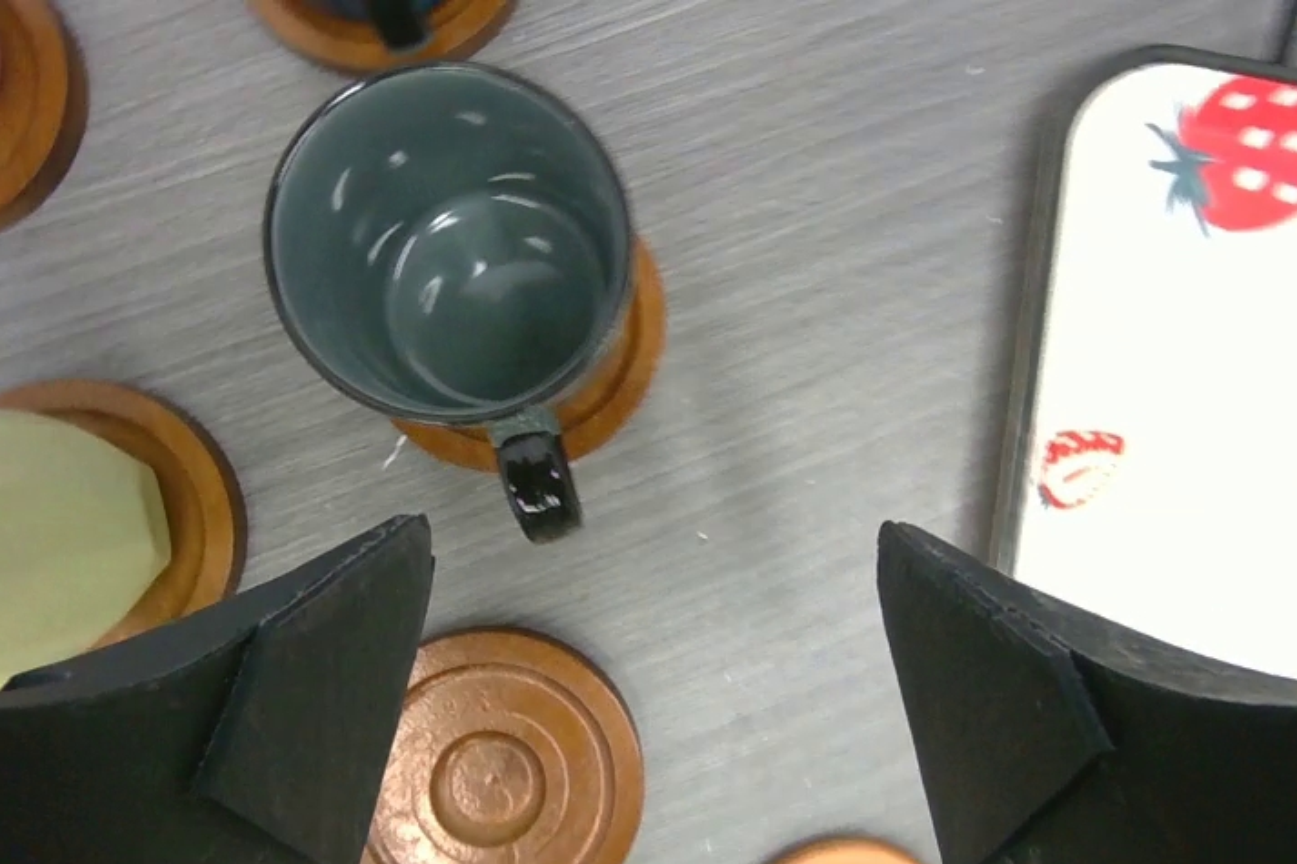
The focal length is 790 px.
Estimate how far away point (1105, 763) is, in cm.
7.3
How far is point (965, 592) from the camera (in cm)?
10.7
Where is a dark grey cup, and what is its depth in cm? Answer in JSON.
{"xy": [448, 231], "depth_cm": 26.8}
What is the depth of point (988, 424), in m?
0.296
